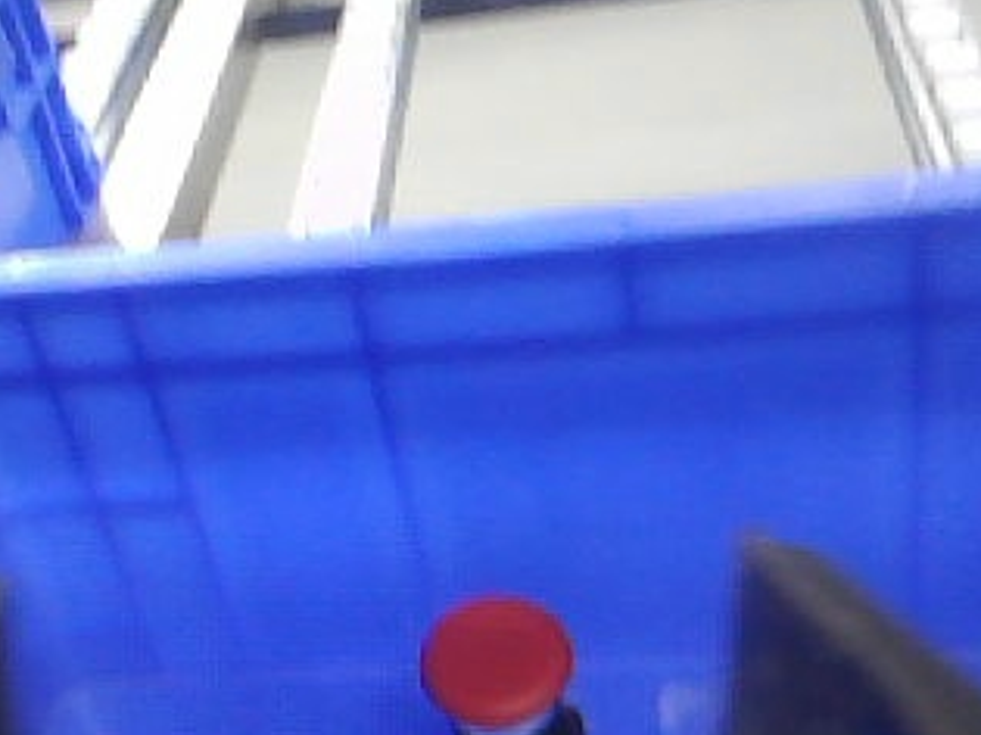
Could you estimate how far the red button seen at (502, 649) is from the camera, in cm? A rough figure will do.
Approximately 39 centimeters.
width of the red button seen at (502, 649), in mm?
Somewhere near 38 millimeters.
